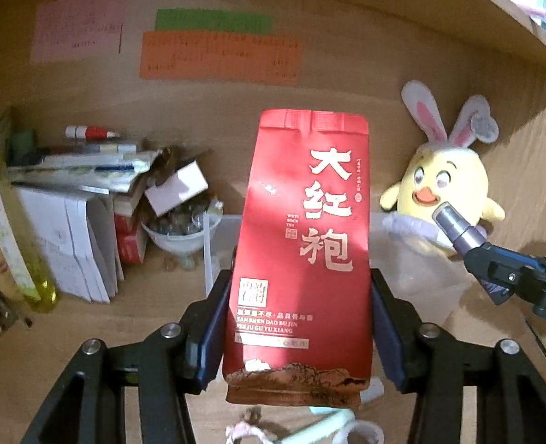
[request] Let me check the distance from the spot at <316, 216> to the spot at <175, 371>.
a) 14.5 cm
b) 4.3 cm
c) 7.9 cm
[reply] c
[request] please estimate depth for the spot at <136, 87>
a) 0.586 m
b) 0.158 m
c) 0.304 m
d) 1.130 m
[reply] c
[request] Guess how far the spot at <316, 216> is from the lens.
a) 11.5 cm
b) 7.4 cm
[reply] a
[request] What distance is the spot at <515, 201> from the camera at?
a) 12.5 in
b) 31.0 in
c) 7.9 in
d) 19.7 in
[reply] a
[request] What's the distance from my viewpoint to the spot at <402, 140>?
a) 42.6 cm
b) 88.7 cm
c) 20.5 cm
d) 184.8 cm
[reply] a
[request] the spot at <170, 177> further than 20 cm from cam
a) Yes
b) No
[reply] a
